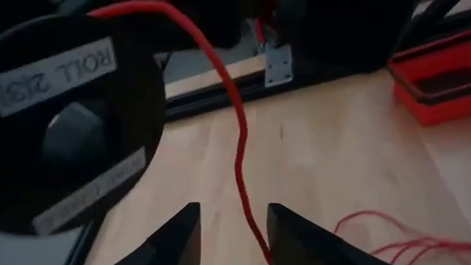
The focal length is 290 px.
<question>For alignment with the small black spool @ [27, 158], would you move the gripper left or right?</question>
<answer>left</answer>
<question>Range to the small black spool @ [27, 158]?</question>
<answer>69 millimeters</answer>
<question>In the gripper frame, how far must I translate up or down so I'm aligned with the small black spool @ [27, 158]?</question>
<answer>33 millimeters up</answer>
